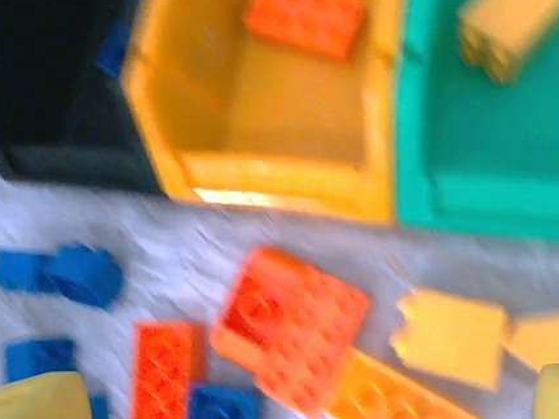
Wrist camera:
Out of the square yellow brick at x=452, y=336 and the blue brick at x=224, y=414, which is farther from where the gripper's fingertips are?
blue brick
Is the yellow lego at x=520, y=0 situated within 38 cm of the tips of the gripper's fingers, straight-line? (Y/N)
Y
